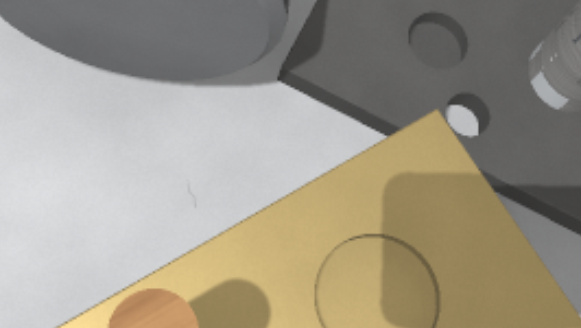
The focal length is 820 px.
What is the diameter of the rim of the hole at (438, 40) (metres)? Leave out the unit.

0.021

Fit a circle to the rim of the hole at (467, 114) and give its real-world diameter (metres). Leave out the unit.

0.015

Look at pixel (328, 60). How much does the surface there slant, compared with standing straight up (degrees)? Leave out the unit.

90

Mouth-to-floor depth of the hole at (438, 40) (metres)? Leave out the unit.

0.007

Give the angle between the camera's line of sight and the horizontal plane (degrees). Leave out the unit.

68

